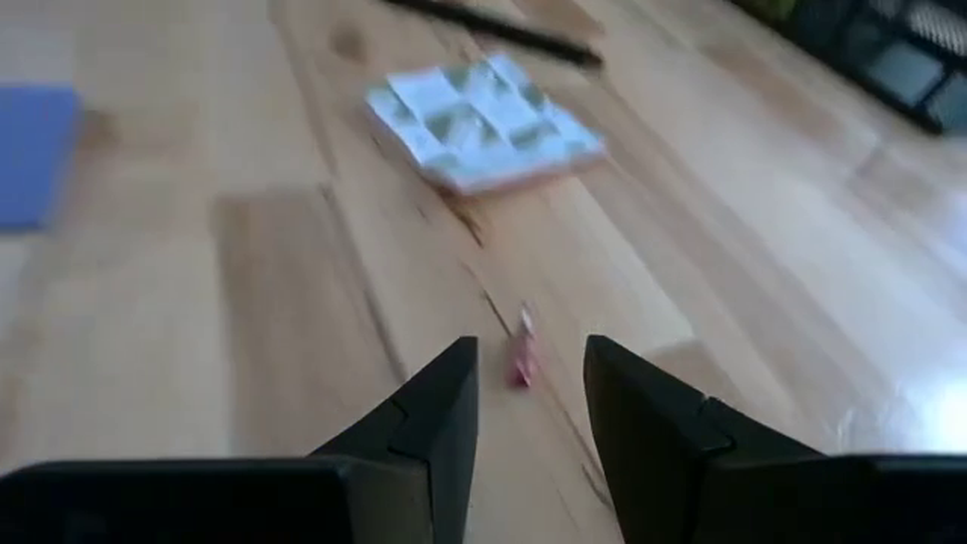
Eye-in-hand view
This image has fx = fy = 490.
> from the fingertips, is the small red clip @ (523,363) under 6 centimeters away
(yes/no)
Yes
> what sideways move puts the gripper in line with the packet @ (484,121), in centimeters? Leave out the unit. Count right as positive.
-1.5
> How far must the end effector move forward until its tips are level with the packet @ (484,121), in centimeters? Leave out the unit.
11.9
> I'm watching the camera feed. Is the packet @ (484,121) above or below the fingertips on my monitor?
Above
